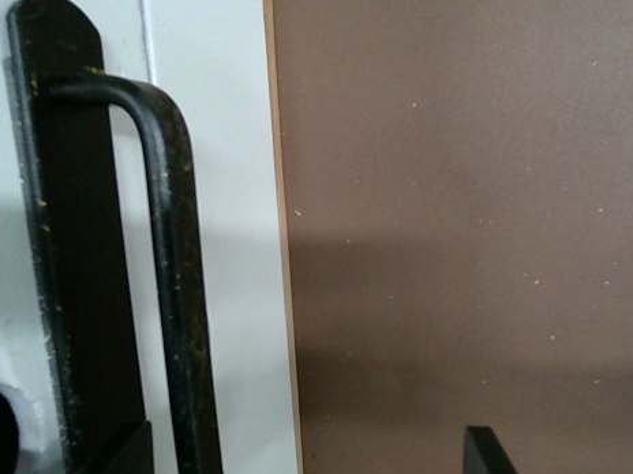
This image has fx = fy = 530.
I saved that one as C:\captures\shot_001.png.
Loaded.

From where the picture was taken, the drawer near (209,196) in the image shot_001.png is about 21.6 centimetres away.
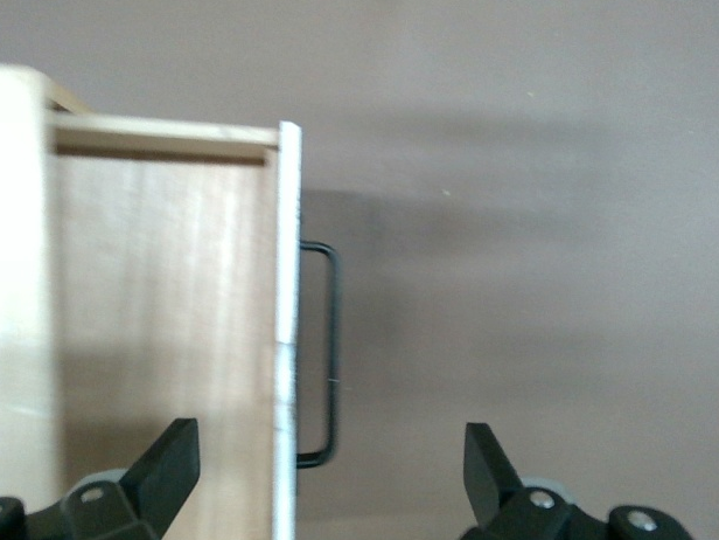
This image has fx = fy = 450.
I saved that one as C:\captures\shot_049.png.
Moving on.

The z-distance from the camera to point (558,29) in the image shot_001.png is 24.1 centimetres.
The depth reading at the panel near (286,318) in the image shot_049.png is 28.0 centimetres.
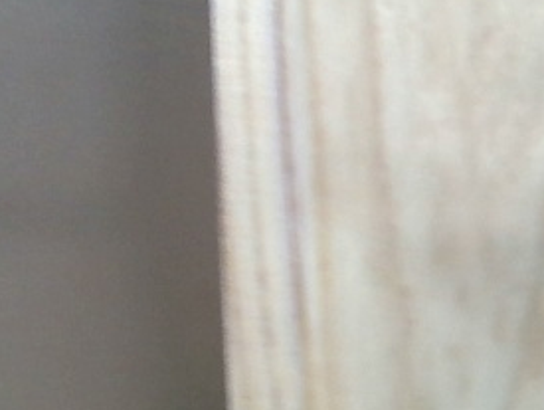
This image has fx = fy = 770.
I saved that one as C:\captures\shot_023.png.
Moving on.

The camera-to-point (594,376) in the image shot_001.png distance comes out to 25.4 centimetres.
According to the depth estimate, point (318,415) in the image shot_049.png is 48.0 centimetres from the camera.
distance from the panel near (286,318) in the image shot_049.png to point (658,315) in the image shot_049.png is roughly 48.6 centimetres
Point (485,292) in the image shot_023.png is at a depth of 37.3 centimetres.
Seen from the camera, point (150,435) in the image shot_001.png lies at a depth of 14.9 centimetres.
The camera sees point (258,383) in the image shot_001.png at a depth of 25.4 centimetres.
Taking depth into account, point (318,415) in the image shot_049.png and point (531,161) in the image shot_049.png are 36.9 centimetres apart.
